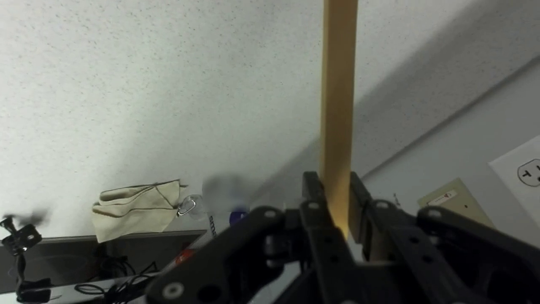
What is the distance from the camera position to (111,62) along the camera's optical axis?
0.329 metres

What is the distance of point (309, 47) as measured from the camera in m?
0.404

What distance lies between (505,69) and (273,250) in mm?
458

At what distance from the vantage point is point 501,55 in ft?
1.383

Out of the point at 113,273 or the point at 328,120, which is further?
the point at 113,273

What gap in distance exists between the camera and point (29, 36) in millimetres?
279

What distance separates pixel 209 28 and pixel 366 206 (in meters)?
0.277

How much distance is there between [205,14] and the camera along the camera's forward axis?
317 millimetres

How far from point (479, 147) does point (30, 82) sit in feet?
1.828

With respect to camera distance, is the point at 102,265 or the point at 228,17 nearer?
the point at 228,17

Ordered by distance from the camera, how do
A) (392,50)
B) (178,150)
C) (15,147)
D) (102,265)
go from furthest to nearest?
(102,265)
(178,150)
(392,50)
(15,147)

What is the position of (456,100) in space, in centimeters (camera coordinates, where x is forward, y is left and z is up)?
(45.7, -27.4, 7.7)

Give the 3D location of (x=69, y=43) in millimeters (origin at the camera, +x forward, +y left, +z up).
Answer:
(296, 193, 105)

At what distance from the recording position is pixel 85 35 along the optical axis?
29.4cm

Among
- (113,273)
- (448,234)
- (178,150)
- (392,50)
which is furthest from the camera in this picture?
(113,273)

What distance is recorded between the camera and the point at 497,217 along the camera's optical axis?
0.412 metres

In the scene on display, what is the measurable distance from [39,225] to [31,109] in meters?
0.308

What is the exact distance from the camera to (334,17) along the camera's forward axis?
0.130 m

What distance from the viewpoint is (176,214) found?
674 millimetres

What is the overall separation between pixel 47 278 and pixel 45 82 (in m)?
0.677

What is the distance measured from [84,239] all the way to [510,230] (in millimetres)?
754

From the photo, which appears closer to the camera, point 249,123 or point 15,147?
point 15,147

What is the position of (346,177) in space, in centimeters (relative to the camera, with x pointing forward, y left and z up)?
(14.9, -3.6, -1.2)
